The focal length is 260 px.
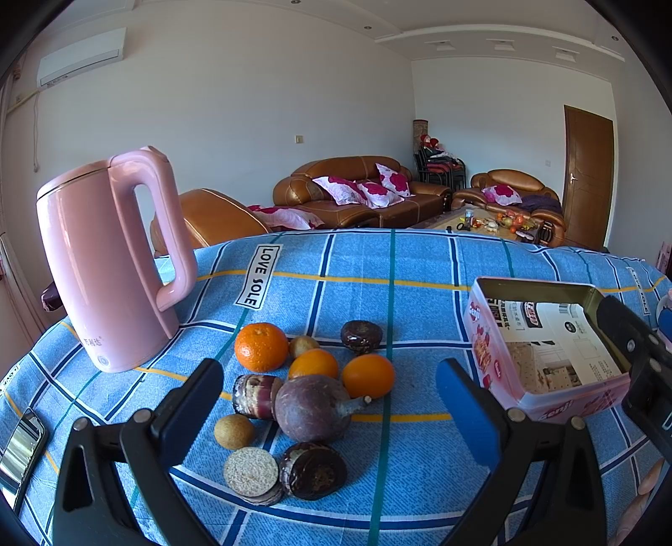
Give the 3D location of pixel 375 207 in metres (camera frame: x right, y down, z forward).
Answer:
(0.426, -0.728, 2.237)

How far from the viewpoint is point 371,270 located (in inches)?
11.41

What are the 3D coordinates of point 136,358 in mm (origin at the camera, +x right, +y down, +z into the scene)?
(-207, 77, 212)

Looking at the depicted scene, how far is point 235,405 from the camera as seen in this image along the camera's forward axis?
156mm

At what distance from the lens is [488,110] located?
2.661 meters

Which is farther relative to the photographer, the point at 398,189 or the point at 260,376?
the point at 398,189

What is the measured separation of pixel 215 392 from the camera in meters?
0.092

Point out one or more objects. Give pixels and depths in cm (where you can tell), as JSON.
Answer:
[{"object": "pink kettle", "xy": [105, 259]}, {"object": "large purple passion fruit", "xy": [312, 407], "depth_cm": 13.1}, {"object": "phone", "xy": [21, 450]}, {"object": "blue checked tablecloth", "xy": [420, 294], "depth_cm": 27.1}]

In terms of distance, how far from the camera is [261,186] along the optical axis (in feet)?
7.451

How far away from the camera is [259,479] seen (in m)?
0.105

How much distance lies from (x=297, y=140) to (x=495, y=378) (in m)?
2.748

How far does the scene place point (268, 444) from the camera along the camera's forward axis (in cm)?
14.9

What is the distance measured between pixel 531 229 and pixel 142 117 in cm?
318.0

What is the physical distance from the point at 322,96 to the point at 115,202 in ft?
9.811

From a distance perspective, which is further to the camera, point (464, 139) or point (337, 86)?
point (464, 139)

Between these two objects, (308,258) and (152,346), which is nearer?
(152,346)

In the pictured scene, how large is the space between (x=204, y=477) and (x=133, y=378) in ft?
0.476

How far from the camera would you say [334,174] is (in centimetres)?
243.4
